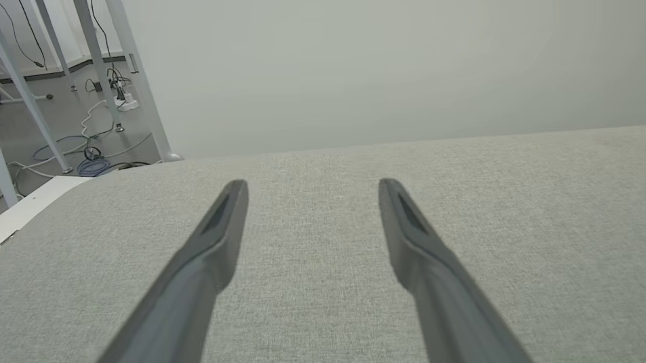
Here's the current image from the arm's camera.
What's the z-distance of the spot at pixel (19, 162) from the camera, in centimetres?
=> 129.7 centimetres
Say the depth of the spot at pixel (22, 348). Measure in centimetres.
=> 21.6 centimetres
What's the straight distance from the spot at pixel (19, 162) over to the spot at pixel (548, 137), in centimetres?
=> 181.3 centimetres
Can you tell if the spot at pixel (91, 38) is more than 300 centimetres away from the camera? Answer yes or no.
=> no
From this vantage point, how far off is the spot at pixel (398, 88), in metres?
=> 0.623 metres
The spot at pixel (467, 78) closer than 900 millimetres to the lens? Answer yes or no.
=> yes
